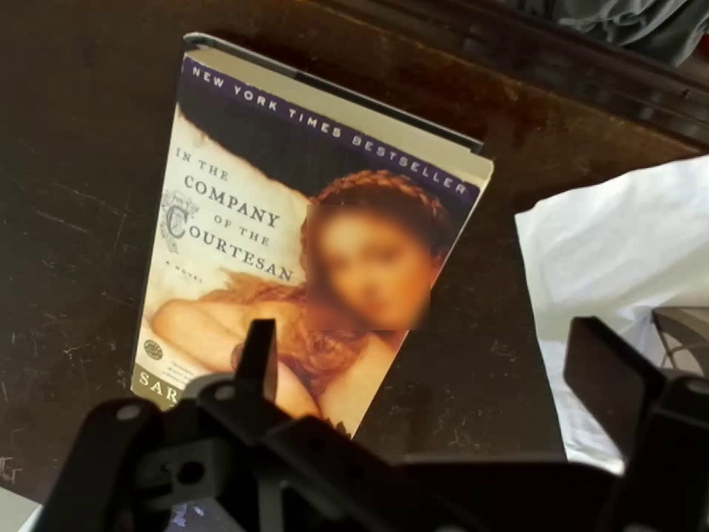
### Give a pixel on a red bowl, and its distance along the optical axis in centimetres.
Not found

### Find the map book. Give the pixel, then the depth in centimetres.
Not in frame

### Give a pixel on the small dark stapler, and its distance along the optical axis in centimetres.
No small dark stapler in this image

